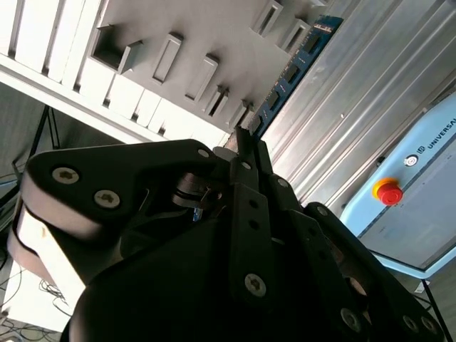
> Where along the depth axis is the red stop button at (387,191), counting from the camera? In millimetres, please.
366 millimetres
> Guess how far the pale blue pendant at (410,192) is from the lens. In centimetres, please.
39.5 centimetres
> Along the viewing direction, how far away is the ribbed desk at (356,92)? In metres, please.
0.358 metres
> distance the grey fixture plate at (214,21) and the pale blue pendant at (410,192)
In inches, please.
13.7 inches
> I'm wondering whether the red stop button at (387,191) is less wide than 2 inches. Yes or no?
Yes
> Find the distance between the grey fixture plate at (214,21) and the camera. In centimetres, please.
31.3 centimetres
